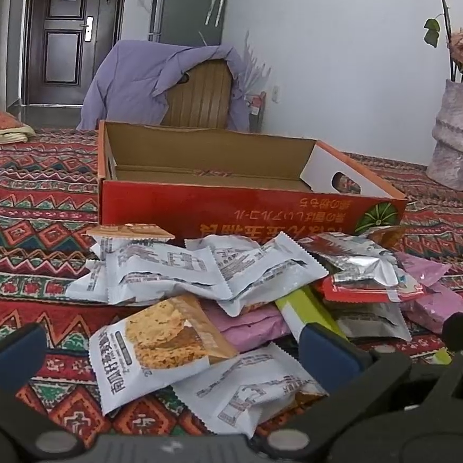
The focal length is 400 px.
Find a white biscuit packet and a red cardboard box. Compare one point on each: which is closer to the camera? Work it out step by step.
White biscuit packet: pixel (144, 274), depth ≈ 25.4 cm
Red cardboard box: pixel (267, 195), depth ≈ 34.2 cm
Compare the depths: 25.4 < 34.2
Answer: white biscuit packet
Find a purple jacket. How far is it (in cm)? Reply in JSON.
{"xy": [131, 82], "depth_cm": 121.9}
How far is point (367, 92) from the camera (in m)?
1.229
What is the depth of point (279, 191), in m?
0.343
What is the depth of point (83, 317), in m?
0.270
